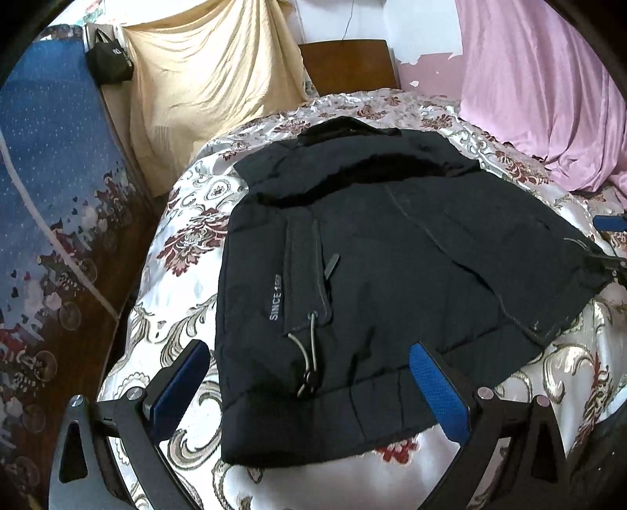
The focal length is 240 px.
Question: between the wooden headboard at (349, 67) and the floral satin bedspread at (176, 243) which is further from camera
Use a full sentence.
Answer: Of the wooden headboard at (349, 67) and the floral satin bedspread at (176, 243), the one sitting further away is the wooden headboard.

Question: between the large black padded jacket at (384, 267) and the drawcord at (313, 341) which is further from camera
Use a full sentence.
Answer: Of the large black padded jacket at (384, 267) and the drawcord at (313, 341), the one sitting further away is the large black padded jacket.

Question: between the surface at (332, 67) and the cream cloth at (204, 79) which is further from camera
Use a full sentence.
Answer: Of the surface at (332, 67) and the cream cloth at (204, 79), the one sitting further away is the surface at (332, 67).

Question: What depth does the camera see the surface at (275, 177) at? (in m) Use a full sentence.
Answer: The distance from the camera to the surface at (275, 177) is 0.402 m.

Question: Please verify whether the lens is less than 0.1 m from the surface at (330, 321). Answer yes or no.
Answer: no

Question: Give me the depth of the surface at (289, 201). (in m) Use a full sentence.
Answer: The depth of the surface at (289, 201) is 0.382 m.

